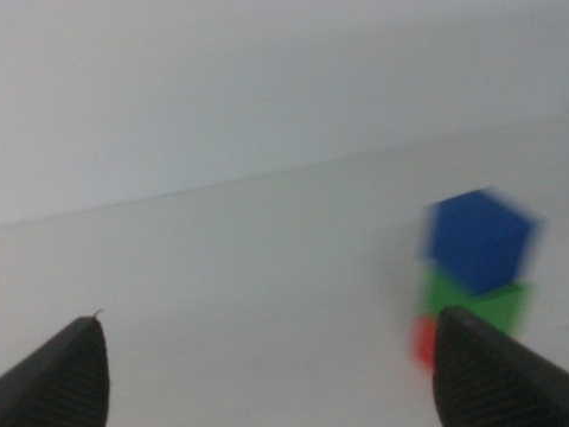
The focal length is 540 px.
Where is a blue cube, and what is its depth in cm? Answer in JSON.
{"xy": [483, 231], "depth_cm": 35.5}
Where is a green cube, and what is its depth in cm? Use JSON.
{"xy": [496, 306], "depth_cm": 38.1}
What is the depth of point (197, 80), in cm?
60.0
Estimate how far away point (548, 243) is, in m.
0.553
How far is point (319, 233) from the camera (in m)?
0.579
